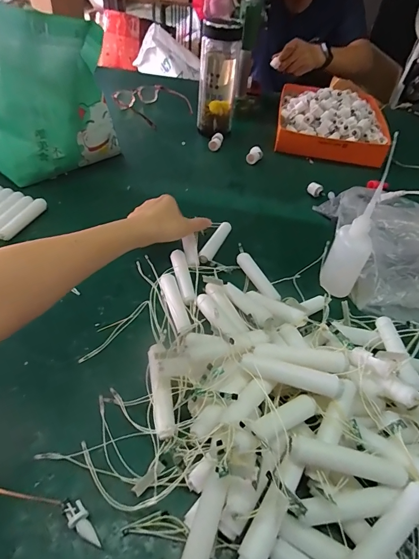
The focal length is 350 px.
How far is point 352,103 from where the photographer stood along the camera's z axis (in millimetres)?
767

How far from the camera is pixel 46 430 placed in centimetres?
32.0

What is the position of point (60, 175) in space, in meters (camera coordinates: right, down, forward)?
(-0.274, -0.191, 0.646)

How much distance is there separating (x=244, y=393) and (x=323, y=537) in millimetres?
117

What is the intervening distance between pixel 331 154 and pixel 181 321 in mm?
522

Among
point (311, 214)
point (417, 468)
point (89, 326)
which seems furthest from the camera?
point (311, 214)

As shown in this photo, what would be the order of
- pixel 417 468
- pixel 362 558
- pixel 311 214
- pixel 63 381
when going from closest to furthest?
pixel 362 558 < pixel 417 468 < pixel 63 381 < pixel 311 214

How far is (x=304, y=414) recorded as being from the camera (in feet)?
0.991

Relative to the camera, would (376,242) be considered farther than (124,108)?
No

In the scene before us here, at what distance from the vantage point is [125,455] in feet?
1.013

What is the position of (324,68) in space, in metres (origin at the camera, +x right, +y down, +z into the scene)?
(0.301, -0.552, 0.915)

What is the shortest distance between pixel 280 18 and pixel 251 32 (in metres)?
0.536

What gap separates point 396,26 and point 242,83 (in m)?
2.111

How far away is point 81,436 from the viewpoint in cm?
31.6

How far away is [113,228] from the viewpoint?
14.66 inches

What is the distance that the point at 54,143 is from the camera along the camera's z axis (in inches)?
22.61

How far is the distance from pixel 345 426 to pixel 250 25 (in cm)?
77.7

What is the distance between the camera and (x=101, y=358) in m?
0.380

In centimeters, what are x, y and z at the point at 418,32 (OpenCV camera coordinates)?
(110.1, -130.3, 185.0)

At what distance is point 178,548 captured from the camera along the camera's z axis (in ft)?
0.846

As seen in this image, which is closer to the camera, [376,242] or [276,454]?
[276,454]

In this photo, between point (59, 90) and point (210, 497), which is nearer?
point (210, 497)

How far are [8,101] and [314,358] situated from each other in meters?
0.556
